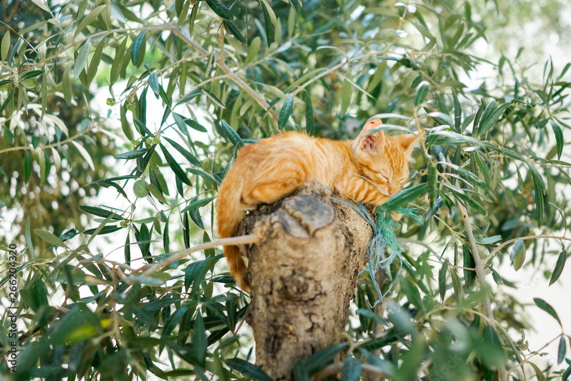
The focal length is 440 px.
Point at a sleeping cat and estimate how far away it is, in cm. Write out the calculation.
Pixel: (309, 163)
Edge pixels: (216, 204), (417, 141)
Span in the image = sqrt((417 - 216)**2 + (204 - 141)**2) = 211 px
Actual span ~ 27.3 cm
Depth = focal length * actual span / span in the image = 440 * 27.3 / 211 = 56.9 cm
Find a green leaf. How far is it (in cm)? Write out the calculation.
Pixel: (538, 193)
Edge pixels: (532, 165), (541, 226)
Span in the image = sqrt((541 - 532)**2 + (226 - 165)**2) = 62 px
Actual span ~ 7.7 cm
Depth = focal length * actual span / span in the image = 440 * 7.7 / 62 = 54.6 cm
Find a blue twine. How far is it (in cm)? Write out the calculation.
Pixel: (383, 243)
Edge pixels: (380, 211), (382, 300)
Span in the image = sqrt((382 - 380)**2 + (300 - 211)**2) = 89 px
Actual span ~ 11.4 cm
Depth = focal length * actual span / span in the image = 440 * 11.4 / 89 = 56.4 cm
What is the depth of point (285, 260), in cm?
45.4
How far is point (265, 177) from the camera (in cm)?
52.0
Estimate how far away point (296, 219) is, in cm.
46.2
